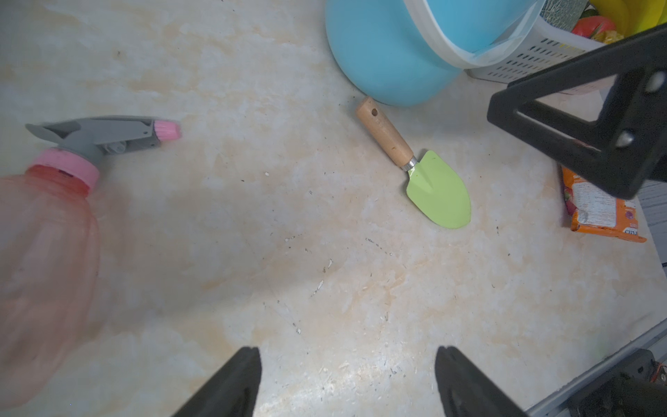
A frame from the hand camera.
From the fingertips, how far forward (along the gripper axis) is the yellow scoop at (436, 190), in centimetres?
about 20.5 centimetres

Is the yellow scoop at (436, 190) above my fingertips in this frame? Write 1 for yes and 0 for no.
1

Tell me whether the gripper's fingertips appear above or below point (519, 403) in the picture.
above

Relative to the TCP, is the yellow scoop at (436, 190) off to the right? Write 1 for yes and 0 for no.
1

